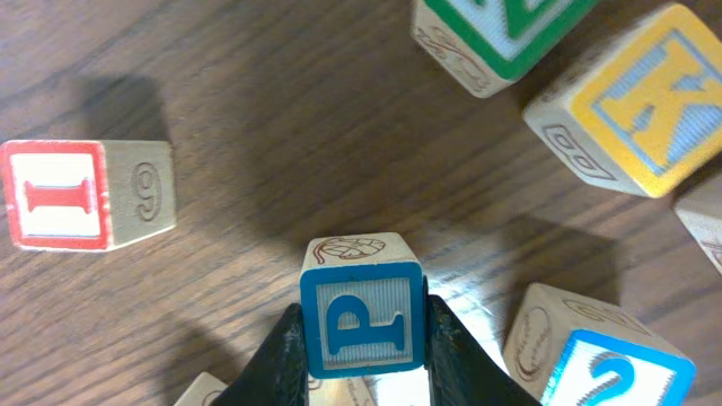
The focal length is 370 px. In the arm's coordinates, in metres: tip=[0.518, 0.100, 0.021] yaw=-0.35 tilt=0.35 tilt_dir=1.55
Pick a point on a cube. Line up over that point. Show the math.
Cube: at (362, 280)
Where the gripper would land: (356, 335)
Offset right in the image: about 0.001 m
Offset up in the image: about 0.016 m
Image right, in the arm's axes = (cos(yaw), sin(yaw)) = (cos(-0.35), sin(-0.35)) = (0.939, -0.343)
Image up, in the arm's axes = (-sin(yaw), cos(yaw)) = (0.343, 0.939)
Move = offset right * image right + offset up * image up = 0.001 * (0.939, -0.343) + 0.016 * (0.343, 0.939) = (0.006, 0.015) m
Target = tip + move = (0.518, 0.100) + (0.006, 0.015) = (0.524, 0.115) m
Length of the move = sqrt(0.006^2 + 0.015^2) = 0.016 m
Already lined up (within 0.02 m)? 0.016 < 0.02, so yes
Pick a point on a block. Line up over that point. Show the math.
Block: at (88, 187)
Where the gripper would land: (356, 335)
Offset right in the image: about -0.071 m
Offset up in the image: about 0.038 m
Image right, in the arm's axes = (cos(yaw), sin(yaw)) = (cos(-0.35), sin(-0.35)) = (0.939, -0.343)
Image up, in the arm's axes = (-sin(yaw), cos(yaw)) = (0.343, 0.939)
Move = offset right * image right + offset up * image up = -0.071 * (0.939, -0.343) + 0.038 * (0.343, 0.939) = (-0.054, 0.060) m
Target = tip + move = (0.518, 0.100) + (-0.054, 0.060) = (0.464, 0.160) m
Length of the move = sqrt((-0.054)^2 + 0.060^2) = 0.081 m
Already lined up (within 0.02 m)? 0.081 >= 0.02, so no
